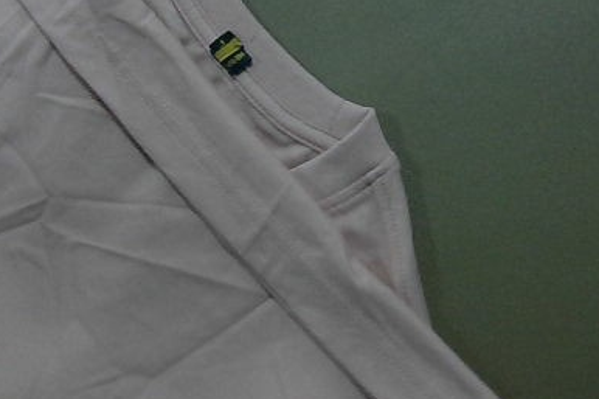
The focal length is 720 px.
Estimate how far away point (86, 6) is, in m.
0.305
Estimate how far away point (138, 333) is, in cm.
28.6
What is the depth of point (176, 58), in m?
0.298
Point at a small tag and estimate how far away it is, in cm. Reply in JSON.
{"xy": [230, 53], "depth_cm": 29.5}
